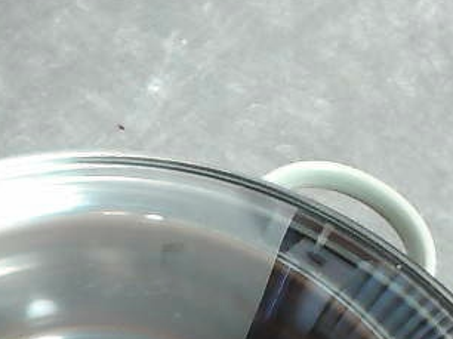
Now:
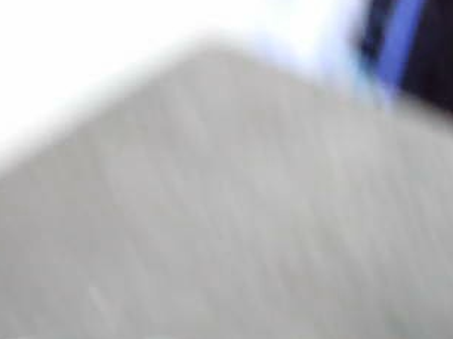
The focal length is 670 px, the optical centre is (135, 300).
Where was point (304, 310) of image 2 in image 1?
out of view
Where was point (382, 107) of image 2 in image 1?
out of view
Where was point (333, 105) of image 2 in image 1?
out of view
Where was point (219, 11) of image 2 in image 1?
out of view
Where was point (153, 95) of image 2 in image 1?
out of view
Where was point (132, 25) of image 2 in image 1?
out of view
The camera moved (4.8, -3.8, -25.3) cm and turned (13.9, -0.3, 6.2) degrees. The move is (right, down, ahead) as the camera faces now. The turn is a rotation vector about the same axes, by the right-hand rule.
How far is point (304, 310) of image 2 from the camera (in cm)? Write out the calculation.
In image 1: out of view, so can't triangulate
Estimated depth ≈ 70.2 cm
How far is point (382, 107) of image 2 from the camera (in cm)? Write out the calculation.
In image 1: out of view, so can't triangulate
Estimated depth ≈ 94.1 cm
